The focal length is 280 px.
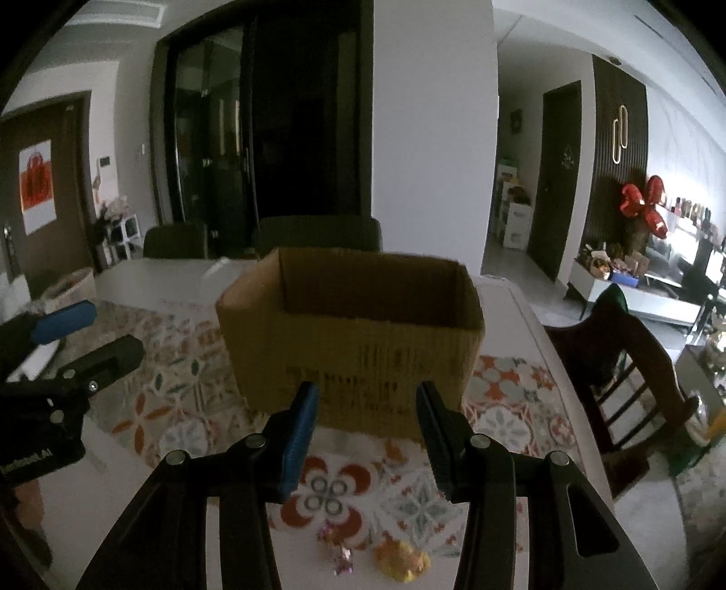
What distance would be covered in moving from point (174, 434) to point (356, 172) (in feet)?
4.648

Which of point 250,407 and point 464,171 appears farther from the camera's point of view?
point 464,171

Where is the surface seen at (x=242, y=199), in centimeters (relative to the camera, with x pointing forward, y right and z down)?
(151.6, -77.9, -70.3)

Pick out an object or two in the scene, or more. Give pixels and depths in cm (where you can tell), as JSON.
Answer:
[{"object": "white pillar", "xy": [431, 127], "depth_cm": 106.4}, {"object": "dark wooden chair", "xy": [635, 363]}, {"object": "white worktop", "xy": [513, 308], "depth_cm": 51.0}, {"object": "small purplish shiny wrapped sweet", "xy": [338, 552], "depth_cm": 17.2}, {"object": "open brown corrugated cardboard box", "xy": [354, 345], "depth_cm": 21.3}, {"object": "small yellow wrapped snack", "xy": [404, 563]}]

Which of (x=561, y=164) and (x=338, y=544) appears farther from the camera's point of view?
(x=561, y=164)

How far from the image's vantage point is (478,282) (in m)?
0.606

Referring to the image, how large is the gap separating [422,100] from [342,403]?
52.01 inches

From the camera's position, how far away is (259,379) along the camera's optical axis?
0.862 feet

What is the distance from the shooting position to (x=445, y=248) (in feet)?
4.524

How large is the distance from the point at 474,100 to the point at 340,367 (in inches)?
53.53

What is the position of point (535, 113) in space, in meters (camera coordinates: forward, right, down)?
(2.334, 2.084, -2.465)

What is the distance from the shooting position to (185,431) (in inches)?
10.42

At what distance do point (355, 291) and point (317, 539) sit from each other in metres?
0.281

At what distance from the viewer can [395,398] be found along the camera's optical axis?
0.239m

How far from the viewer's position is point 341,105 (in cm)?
117.6

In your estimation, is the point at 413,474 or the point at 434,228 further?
the point at 434,228

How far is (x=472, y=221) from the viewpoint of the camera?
4.188 ft

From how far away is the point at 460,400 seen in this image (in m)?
0.228
